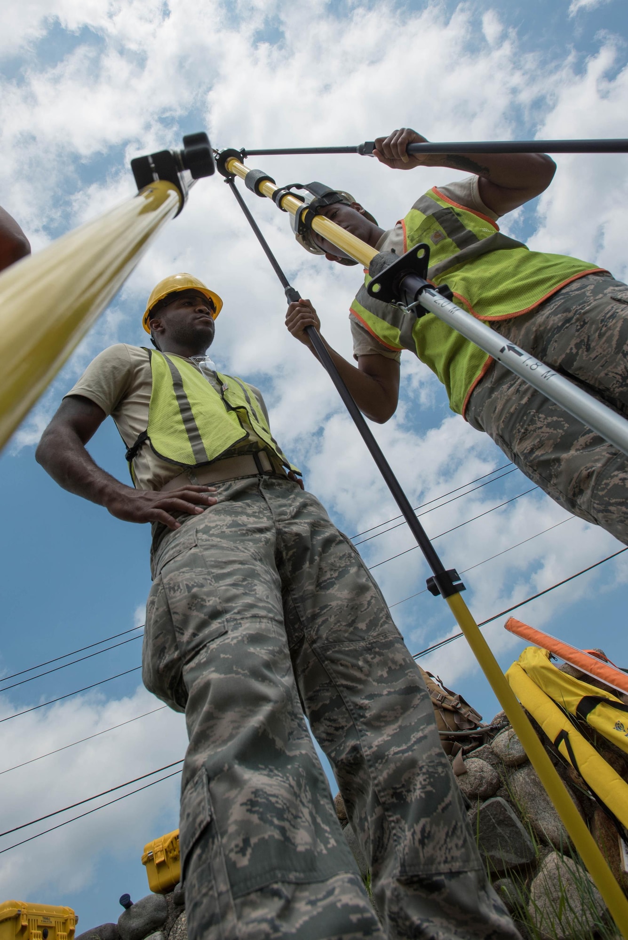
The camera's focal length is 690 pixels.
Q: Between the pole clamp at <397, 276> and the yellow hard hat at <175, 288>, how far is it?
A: 1.26 m
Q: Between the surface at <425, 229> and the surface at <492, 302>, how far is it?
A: 0.37 m
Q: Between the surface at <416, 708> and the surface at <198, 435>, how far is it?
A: 0.84 m
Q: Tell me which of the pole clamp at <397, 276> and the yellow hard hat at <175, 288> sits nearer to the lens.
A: the pole clamp
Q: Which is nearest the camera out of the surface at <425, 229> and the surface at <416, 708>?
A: the surface at <416, 708>
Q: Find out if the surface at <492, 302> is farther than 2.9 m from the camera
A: no
